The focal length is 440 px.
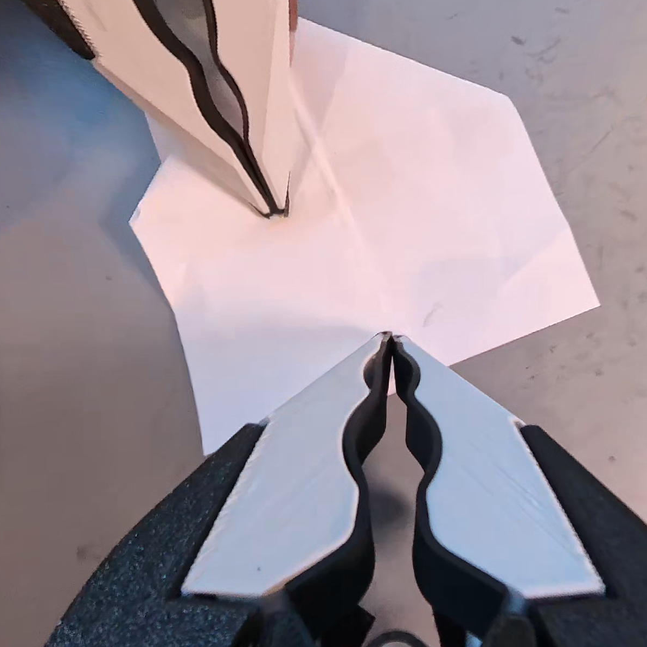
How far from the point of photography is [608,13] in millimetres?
178

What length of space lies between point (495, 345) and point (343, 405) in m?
0.081

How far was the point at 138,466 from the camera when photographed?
0.175 meters

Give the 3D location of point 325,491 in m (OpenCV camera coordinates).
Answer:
(0.001, 0.031, 0.078)

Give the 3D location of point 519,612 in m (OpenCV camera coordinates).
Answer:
(0.028, 0.041, 0.053)

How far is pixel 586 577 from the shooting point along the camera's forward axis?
55 mm

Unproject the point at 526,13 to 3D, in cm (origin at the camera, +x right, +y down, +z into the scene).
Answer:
(8.4, -12.4, 18.6)

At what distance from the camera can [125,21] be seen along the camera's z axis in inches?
5.83

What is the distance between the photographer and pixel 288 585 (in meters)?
0.061

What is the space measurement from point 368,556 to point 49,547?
159 millimetres

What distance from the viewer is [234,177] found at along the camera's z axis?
0.570ft

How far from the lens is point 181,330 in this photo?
185 mm

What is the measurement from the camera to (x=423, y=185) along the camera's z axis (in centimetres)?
17.8

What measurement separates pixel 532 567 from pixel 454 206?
0.142 metres

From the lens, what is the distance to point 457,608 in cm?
6.3
